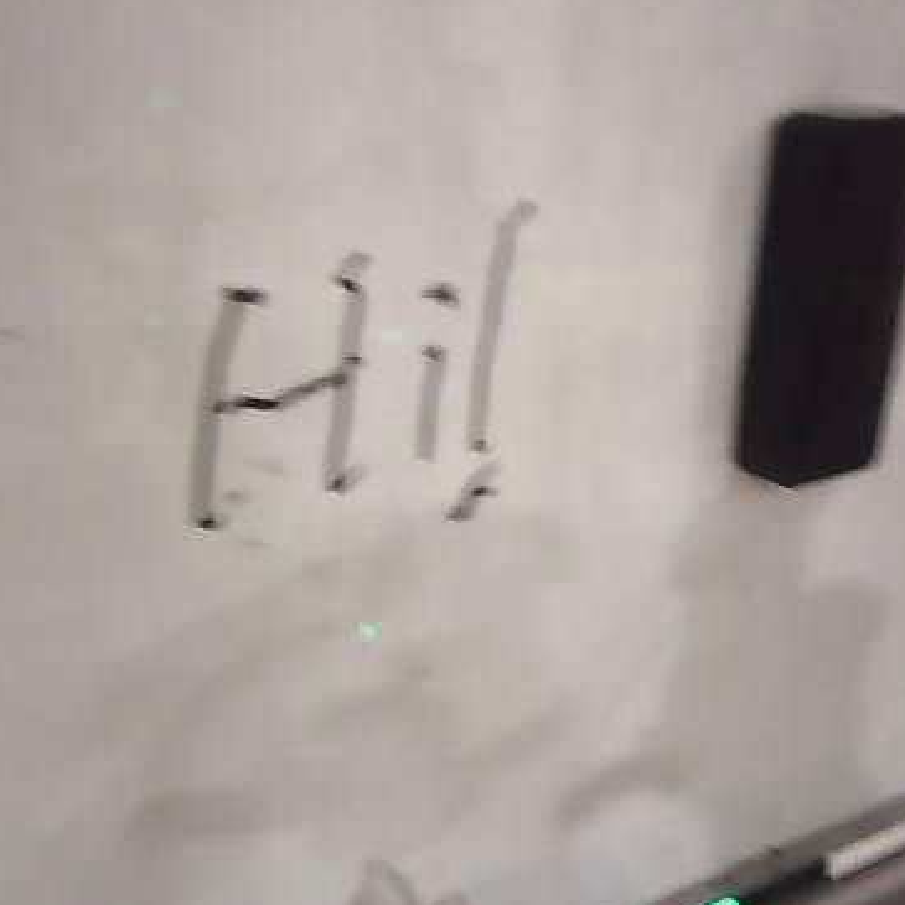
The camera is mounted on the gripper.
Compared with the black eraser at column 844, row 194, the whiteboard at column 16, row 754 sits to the left in the photo.
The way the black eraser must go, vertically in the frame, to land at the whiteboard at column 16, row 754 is down.
